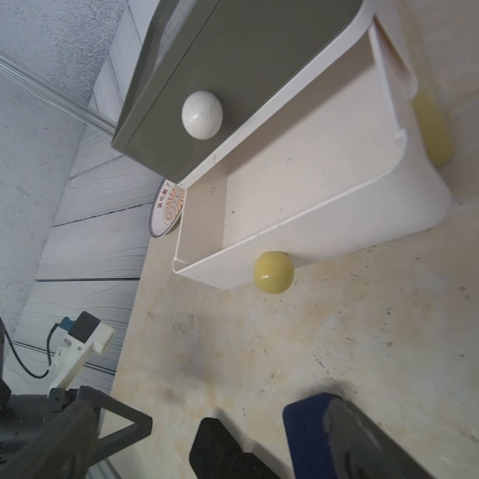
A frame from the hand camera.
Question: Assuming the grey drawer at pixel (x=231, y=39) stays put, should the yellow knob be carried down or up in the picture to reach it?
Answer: up

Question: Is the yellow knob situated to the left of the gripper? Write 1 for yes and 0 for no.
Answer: 0

